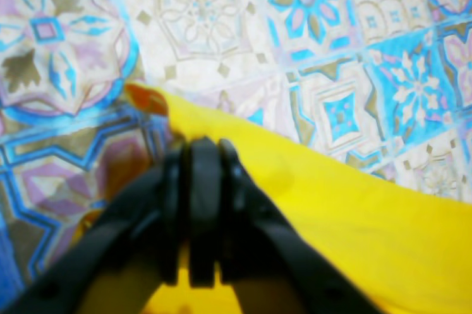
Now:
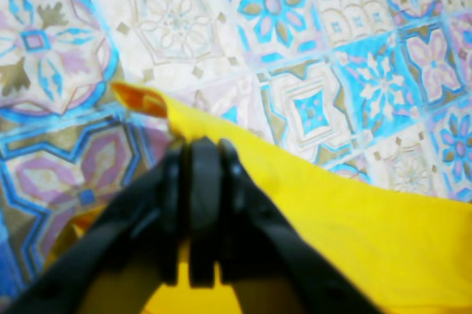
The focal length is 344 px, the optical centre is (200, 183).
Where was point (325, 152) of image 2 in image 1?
[354, 160]
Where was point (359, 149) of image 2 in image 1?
[388, 157]
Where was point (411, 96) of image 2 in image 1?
[445, 101]
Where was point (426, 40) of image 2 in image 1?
[463, 39]
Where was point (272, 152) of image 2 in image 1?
[301, 162]
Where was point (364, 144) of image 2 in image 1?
[394, 151]
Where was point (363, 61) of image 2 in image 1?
[398, 61]
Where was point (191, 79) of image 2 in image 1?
[216, 78]
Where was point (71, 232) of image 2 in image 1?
hidden
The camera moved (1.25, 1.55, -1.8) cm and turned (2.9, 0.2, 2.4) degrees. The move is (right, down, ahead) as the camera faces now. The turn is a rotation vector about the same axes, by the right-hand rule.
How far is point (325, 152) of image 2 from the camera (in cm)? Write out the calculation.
In image 1: (354, 160)
Lens distortion: small
With the camera's turn undone = (354, 160) rotated by (-2.9, -0.2, -2.4) degrees = (351, 171)
Shift in x = 351 - 325 = 26 px
Pixels from centre = 351 - 200 = 151 px
Depth = (focal length · move right - pixels from centre · move ahead) / shift = (344 · 1.25 - 151 · (-1.8)) / 26 = (430 - (-271.8)) / 26 = 701.8 / 26 = 27.0 cm
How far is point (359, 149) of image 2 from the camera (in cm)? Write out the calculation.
In image 1: (388, 157)
Lens distortion: small
With the camera's turn undone = (388, 157) rotated by (-2.9, -0.2, -2.4) degrees = (385, 167)
Shift in x = 385 - 359 = 26 px
Pixels from centre = 385 - 200 = 185 px
Depth = (focal length · move right - pixels from centre · move ahead) / shift = (344 · 1.25 - 185 · (-1.8)) / 26 = (430 - (-333)) / 26 = 763 / 26 = 29.3 cm
